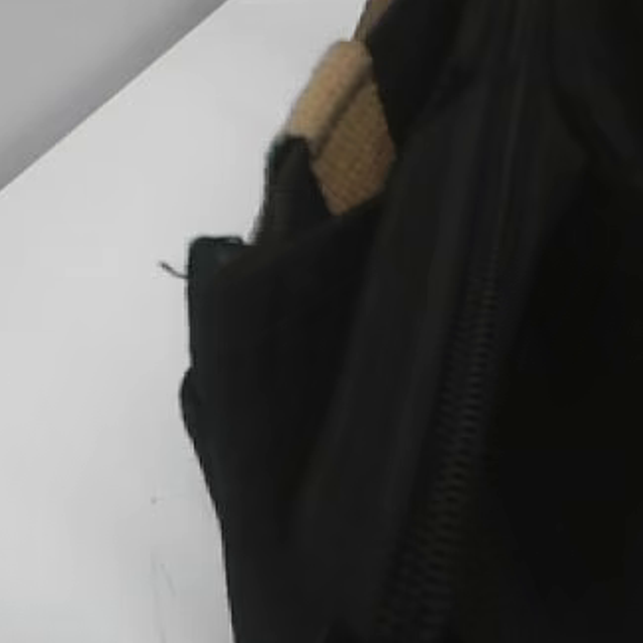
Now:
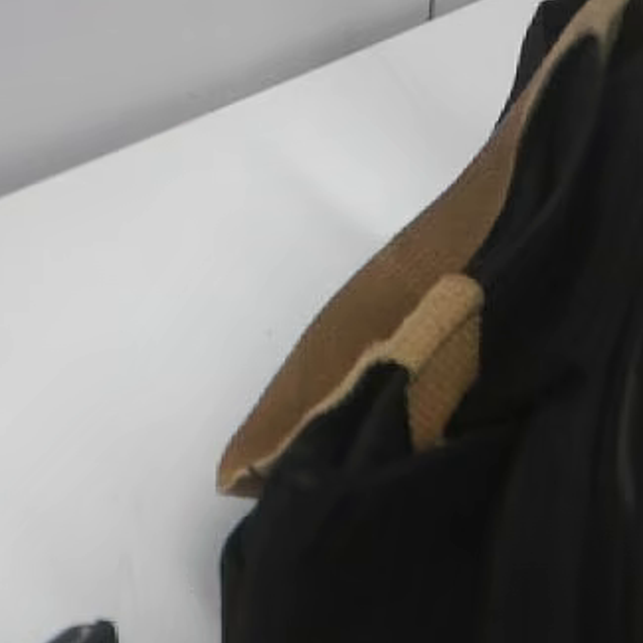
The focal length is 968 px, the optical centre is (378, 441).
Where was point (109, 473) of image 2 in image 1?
[151, 498]
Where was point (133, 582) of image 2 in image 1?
[201, 594]
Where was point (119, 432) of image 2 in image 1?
[149, 456]
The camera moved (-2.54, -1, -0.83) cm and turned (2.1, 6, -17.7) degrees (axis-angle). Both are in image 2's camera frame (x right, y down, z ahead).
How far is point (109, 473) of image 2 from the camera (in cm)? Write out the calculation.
Same point in image 1: (151, 498)
Lens distortion: small
Corrected for the turn = (151, 498) rotated by (-2.1, -6, 17.7) degrees = (30, 445)
Disparity in x = 30 - 109 = -79 px
Pixels from centre = 30 - 378 = -348 px
Depth = (focal length * move right - pixels from centre * move ahead) / disparity = (968 * (-2.54) - (-348) * (-0.83)) / (-79) = (-2458.72 - 288.84) / (-79) = -2747.56 / (-79) = 34.8 cm
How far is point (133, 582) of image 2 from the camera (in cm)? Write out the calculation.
Same point in image 1: (201, 594)
Lens distortion: small
Corrected for the turn = (201, 594) rotated by (-2.1, -6, 17.7) degrees = (49, 556)
Disparity in x = 49 - 133 = -84 px
Pixels from centre = 49 - 378 = -329 px
Depth = (focal length * move right - pixels from centre * move ahead) / disparity = (968 * (-2.54) - (-329) * (-0.83)) / (-84) = (-2458.72 - 273.07) / (-84) = -2731.79 / (-84) = 32.5 cm
